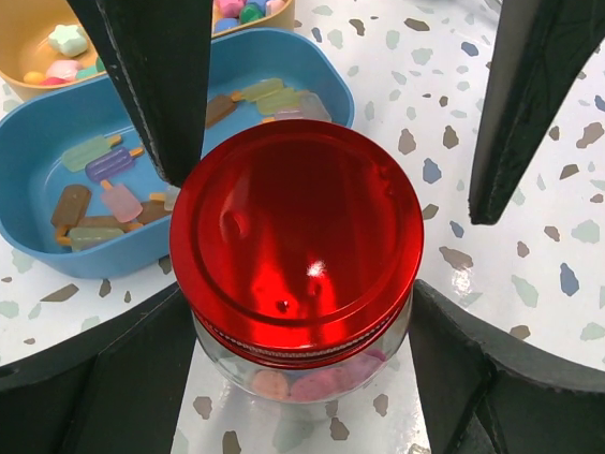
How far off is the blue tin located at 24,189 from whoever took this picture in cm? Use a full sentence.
From where the picture was taken, the blue tin located at 24,189 is about 23.5 cm away.
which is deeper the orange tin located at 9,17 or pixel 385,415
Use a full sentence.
For the orange tin located at 9,17 versus pixel 385,415, the deeper object is the orange tin located at 9,17.
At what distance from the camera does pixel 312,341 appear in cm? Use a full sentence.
The z-distance from the camera to pixel 312,341 is 8.9 cm.
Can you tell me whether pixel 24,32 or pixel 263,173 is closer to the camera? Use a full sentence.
Between pixel 263,173 and pixel 24,32, the nearer to the camera turns out to be pixel 263,173.
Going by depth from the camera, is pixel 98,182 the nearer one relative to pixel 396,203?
Nope.
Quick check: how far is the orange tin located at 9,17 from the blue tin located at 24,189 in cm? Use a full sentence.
The orange tin located at 9,17 and the blue tin located at 24,189 are 12.3 cm apart.
